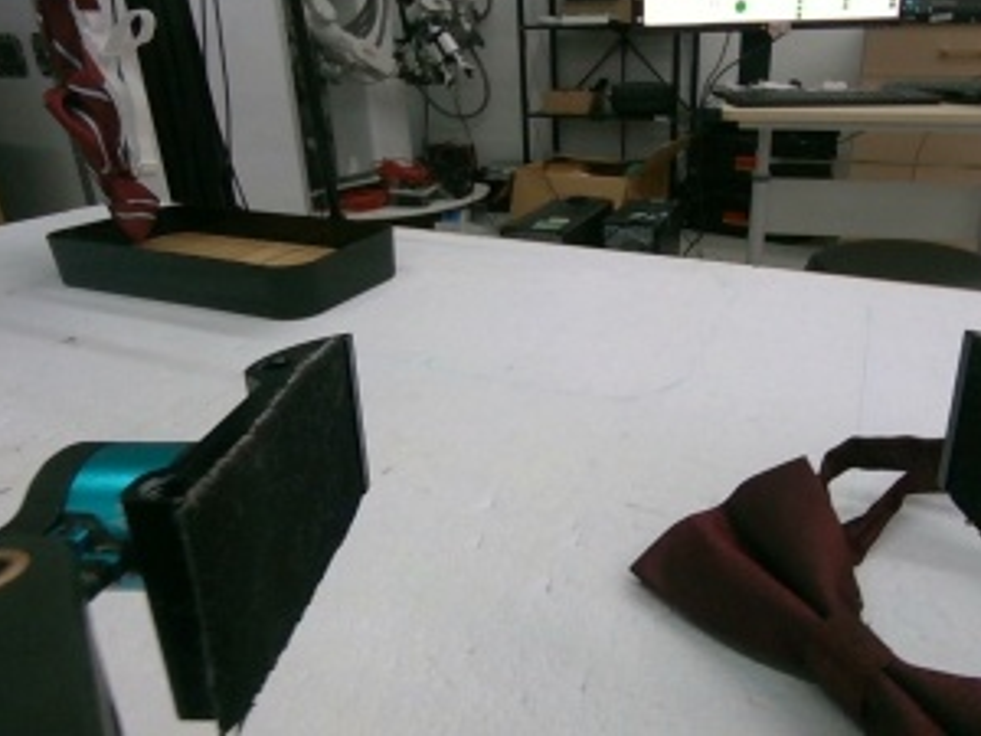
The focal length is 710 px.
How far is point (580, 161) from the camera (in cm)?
298.6
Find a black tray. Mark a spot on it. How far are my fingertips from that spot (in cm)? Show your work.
Where the fingertips would meet: pixel (635, 383), depth ~ 11.2 cm
Black tray: pixel (109, 266), depth ~ 41.2 cm
Ahead = object depth - fingertip depth = 41.2 - 11.2 = 30.0 cm
Right of the fingertips ~ -28.3 cm
Down from the fingertips ~ -5.0 cm
Distance = sqrt(ahead**2 + right**2 + down**2) = sqrt(30.0**2 + (-28.3)**2 + (-5.0)**2) = 41.5 cm
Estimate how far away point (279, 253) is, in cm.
45.8
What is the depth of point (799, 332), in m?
0.352
